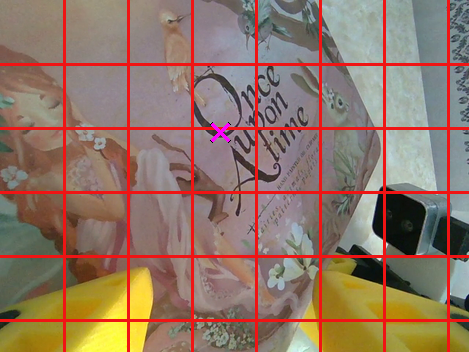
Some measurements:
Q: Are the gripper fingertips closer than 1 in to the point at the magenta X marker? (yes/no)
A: No
